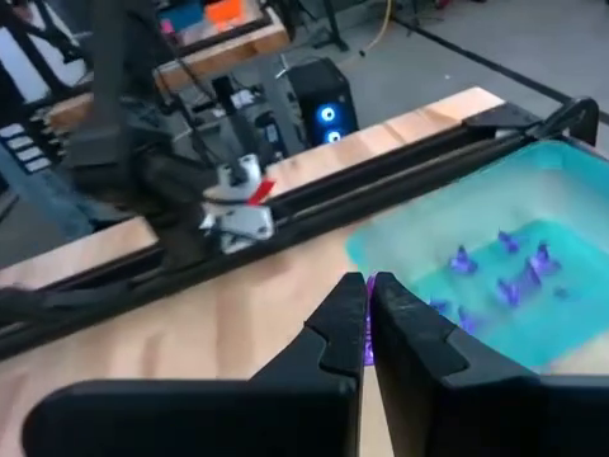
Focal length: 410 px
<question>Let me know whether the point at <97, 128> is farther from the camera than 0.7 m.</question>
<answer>no</answer>
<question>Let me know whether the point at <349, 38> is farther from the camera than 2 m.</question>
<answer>yes</answer>
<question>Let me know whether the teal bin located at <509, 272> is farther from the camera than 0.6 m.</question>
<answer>no</answer>
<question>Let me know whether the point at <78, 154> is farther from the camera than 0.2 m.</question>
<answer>yes</answer>
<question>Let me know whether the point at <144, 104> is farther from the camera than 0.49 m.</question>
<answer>no</answer>
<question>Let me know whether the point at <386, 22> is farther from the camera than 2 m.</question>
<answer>yes</answer>
